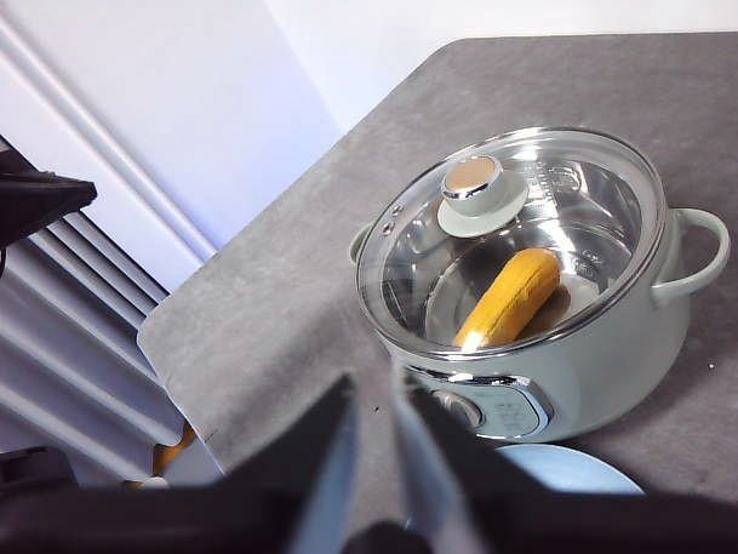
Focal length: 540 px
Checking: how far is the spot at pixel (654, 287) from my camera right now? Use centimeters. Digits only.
34.7
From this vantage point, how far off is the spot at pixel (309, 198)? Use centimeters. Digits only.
88.5
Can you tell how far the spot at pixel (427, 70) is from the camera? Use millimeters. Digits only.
1014
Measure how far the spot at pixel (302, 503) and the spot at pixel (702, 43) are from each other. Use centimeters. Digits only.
81.9
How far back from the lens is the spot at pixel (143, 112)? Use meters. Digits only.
1.333
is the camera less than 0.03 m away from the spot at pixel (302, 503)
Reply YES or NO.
NO
